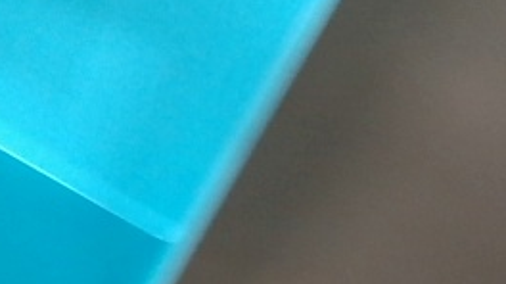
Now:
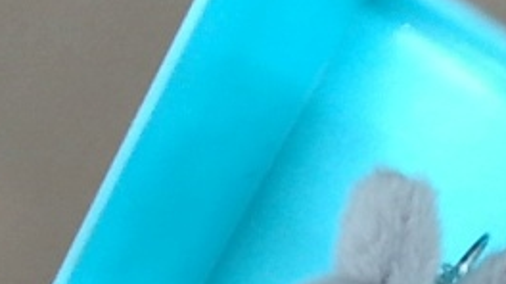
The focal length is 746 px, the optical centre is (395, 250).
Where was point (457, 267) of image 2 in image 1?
out of view
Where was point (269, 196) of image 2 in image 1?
out of view
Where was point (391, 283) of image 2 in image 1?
out of view
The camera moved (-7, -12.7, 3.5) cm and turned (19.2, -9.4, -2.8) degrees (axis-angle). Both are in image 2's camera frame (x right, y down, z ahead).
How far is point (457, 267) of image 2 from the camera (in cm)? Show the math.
Same point in image 1: out of view, so can't triangulate
Depth by eye ≈ 18.6 cm
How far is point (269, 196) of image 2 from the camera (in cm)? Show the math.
Same point in image 1: out of view, so can't triangulate
Depth by eye ≈ 33.0 cm
